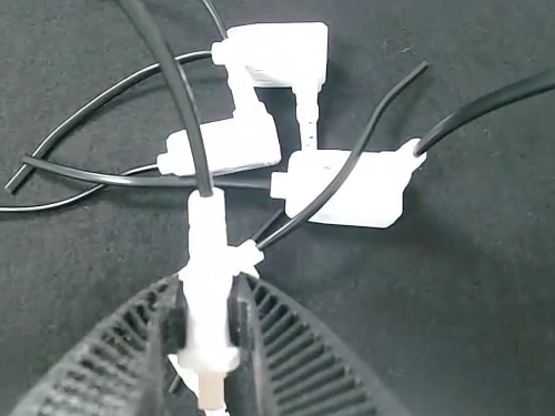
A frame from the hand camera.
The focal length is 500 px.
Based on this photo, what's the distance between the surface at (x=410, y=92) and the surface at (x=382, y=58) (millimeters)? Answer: 23 millimeters
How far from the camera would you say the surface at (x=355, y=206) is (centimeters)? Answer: 21.2 centimeters
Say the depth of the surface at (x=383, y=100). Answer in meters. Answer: 0.247 meters
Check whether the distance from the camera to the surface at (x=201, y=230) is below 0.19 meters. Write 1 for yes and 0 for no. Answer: 1
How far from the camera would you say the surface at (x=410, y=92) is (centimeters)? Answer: 24.8 centimeters
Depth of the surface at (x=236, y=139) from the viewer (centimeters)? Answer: 22.0 centimeters
